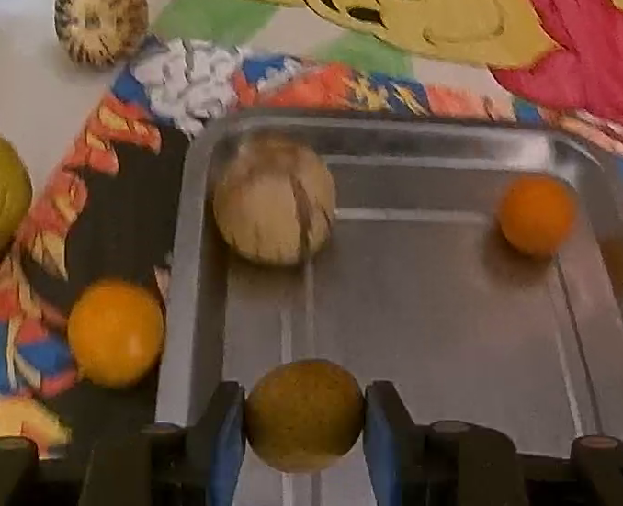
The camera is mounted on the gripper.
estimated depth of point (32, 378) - 22.0cm
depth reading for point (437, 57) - 36.8cm
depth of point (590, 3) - 44.4cm
